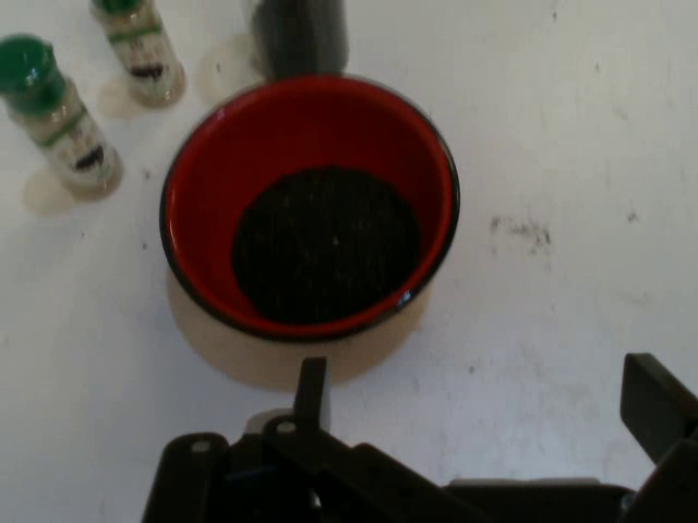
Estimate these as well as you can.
Question: Locate the bowl with one point.
Answer: (206, 197)

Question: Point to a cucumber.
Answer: Not in this picture

Question: Now determine: point (260, 328) or point (44, 278), which is farther from the camera?
Answer: Point (44, 278)

Question: How far off is point (582, 206) from whoever took this picture? Don't use digits.
Answer: Thirty-nine centimetres

